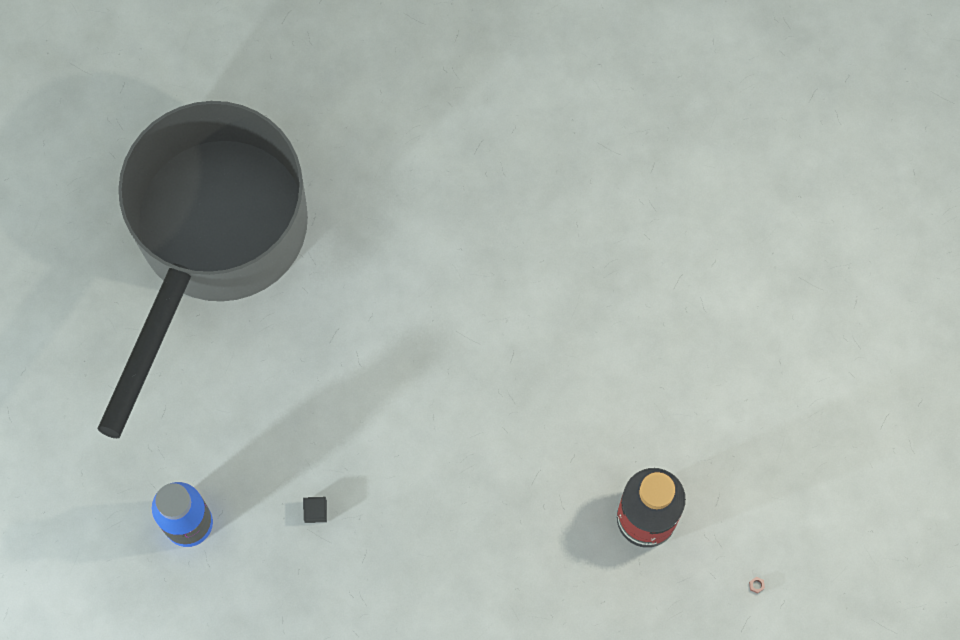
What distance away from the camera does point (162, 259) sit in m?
2.086

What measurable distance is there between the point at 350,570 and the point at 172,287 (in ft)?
1.007

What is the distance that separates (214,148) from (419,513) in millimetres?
412

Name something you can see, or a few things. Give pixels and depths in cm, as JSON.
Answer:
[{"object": "cube", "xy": [314, 509], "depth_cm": 200.3}, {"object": "bottle", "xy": [182, 514], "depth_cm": 191.8}]

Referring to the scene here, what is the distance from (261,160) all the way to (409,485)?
35.2 centimetres

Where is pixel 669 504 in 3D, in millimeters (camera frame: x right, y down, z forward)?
(166, 162, 1908)

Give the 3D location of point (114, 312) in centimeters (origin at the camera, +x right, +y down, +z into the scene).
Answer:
(-34.8, -0.7, 207.6)

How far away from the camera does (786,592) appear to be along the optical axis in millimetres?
2002

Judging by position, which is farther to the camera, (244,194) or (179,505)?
(244,194)

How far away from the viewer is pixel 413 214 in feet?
6.899

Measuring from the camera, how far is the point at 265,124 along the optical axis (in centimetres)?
204.0

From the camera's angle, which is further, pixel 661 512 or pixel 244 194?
pixel 244 194

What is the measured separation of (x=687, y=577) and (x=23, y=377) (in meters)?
0.651

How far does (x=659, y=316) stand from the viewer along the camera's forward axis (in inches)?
81.68

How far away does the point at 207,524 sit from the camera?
1.989m

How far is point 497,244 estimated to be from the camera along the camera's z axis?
2.095m

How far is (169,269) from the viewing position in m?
1.993
